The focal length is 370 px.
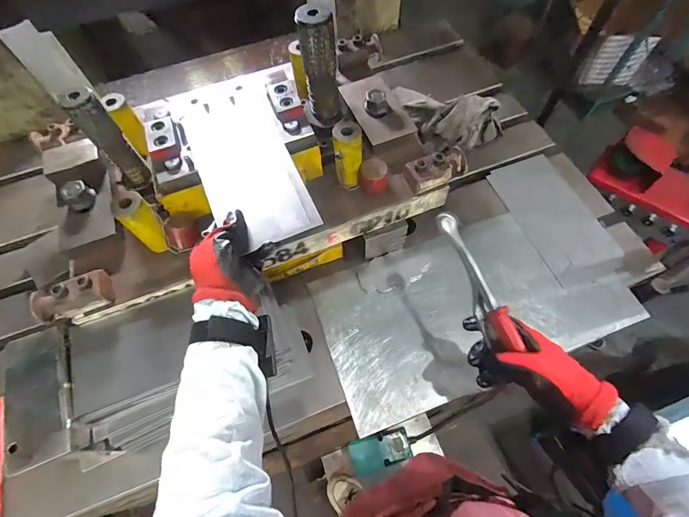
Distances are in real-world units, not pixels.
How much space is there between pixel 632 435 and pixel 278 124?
1.782ft

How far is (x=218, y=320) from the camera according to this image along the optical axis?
1.179ft

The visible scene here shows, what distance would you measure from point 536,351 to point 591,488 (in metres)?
0.142

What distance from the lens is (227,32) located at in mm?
1847

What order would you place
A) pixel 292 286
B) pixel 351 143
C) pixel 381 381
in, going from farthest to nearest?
pixel 292 286
pixel 381 381
pixel 351 143

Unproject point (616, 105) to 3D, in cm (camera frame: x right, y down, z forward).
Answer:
(158.4, -89.2, 213.7)

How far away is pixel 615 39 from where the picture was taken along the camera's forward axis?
1.697m

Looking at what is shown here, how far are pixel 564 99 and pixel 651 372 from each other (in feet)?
4.819

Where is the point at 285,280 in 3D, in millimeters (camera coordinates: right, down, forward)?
(-102, 39, 640)

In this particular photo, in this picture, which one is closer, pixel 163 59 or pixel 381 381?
pixel 381 381

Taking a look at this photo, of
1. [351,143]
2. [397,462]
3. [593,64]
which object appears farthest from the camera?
[593,64]

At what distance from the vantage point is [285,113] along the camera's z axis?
524 mm

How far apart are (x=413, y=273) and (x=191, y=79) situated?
1.029 meters

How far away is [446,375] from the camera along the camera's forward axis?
1.845 ft

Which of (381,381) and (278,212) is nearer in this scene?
(278,212)

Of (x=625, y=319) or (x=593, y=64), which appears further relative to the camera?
(x=593, y=64)

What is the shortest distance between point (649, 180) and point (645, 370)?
3.688 ft

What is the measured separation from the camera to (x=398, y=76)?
0.879 metres

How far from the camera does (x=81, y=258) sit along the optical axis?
0.523 meters

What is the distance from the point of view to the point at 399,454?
3.805ft

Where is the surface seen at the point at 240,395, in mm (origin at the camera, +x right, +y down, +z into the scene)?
(-95, 126, 336)

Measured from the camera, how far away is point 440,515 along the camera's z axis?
423mm

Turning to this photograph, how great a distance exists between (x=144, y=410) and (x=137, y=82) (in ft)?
3.785
